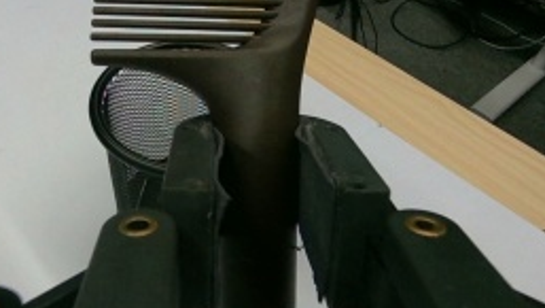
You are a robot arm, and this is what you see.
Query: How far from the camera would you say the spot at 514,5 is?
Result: 1.802 m.
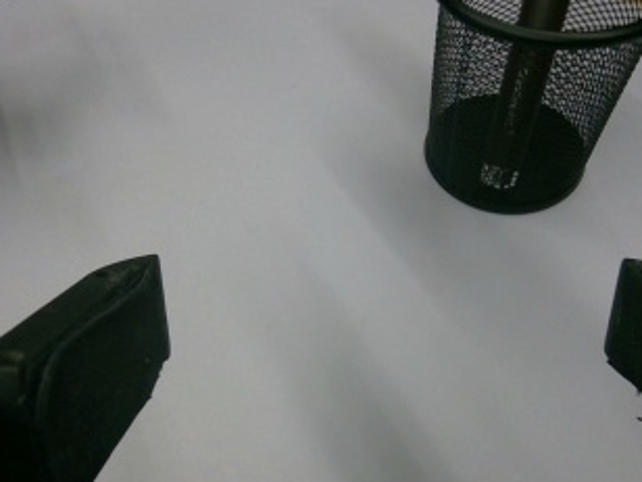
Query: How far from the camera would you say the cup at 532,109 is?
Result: 0.168 m.
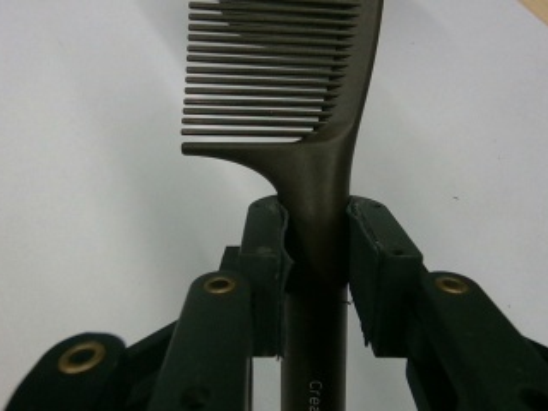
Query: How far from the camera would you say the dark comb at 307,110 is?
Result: 0.097 m.
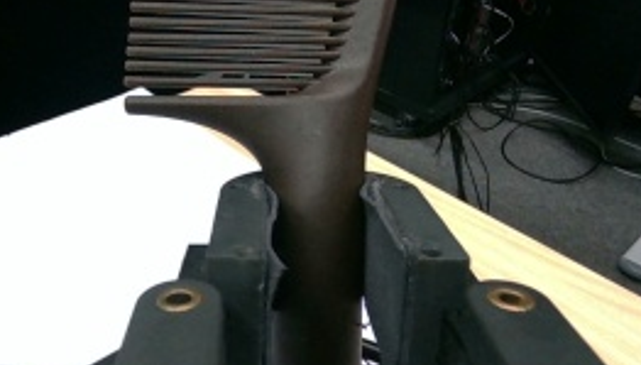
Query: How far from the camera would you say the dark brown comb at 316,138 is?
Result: 0.095 m.
